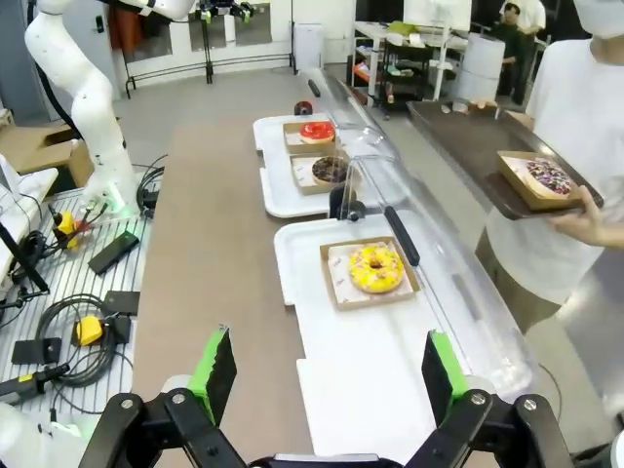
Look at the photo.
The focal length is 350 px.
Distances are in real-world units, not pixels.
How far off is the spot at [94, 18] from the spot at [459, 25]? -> 365.9 centimeters
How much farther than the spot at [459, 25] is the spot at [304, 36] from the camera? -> 114.7 centimeters
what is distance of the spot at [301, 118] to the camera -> 100.2 centimeters
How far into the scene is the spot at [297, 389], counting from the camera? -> 47.3 centimeters
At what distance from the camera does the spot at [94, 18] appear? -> 274.7 centimeters
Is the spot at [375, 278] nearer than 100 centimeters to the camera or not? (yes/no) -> yes
